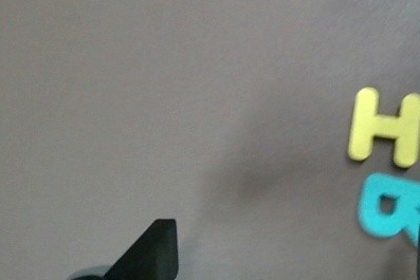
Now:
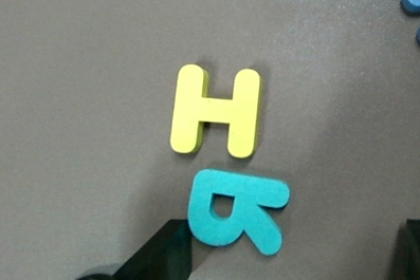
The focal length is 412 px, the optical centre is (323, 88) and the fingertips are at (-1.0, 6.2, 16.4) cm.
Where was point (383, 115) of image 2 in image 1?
out of view
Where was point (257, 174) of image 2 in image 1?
[416, 181]
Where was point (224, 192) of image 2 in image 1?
[389, 194]
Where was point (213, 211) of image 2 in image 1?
[379, 209]
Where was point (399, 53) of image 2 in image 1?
out of view
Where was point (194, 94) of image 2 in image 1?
[368, 112]
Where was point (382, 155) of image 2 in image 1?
out of view
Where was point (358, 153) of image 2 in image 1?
out of view
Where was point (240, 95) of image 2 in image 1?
[406, 115]
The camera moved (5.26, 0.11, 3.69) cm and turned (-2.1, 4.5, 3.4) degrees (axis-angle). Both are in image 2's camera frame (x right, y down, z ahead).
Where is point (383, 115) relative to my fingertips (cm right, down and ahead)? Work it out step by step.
Match in image 1: out of view, so can't triangulate
Depth ≈ 15.5 cm
Right of the camera = (x − centre x) × depth ÷ focal length = (383 − 323) × 15.5 ÷ 412 = 2.3 cm
Down from the camera = (y − centre y) × depth ÷ focal length = (115 − 88) × 15.5 ÷ 412 = 1.0 cm
From the fingertips = (right, down, depth) − fingertips = (2.3, 1.0, 15.5) − (-1.0, 6.2, 16.4) = (3.3, -5.2, -0.9) cm
If I closed now, would that point be between the fingertips? no
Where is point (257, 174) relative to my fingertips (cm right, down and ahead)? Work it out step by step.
Match in image 1: (416, 181)
Lens distortion: small
With the camera's turn undone = (416, 181) rotated by (2.1, -4.5, -3.4) degrees = (387, 159)
Disparity in x = 387 − 257 = 130 px
Pixels from centre = 387 − 323 = 64 px
Depth = (focal length × move right − pixels from centre × move ahead) ÷ disparity = (412 × 5.26 − 64 × 3.69) ÷ 130 = (2167.12 − 236.16) ÷ 130 = 1930.96 ÷ 130 = 14.9 cm
Right of the camera = (x − centre x) × depth ÷ focal length = (257 − 323) × 14.9 ÷ 412 = -2.4 cm
Down from the camera = (y − centre y) × depth ÷ focal length = (174 − 88) × 14.9 ÷ 412 = 3.1 cm
From the fingertips = (right, down, depth) − fingertips = (-2.4, 3.1, 14.9) − (-1.0, 6.2, 16.4) = (-1.4, -3.1, -1.5) cm
If I closed now, would that point be between the fingertips? no
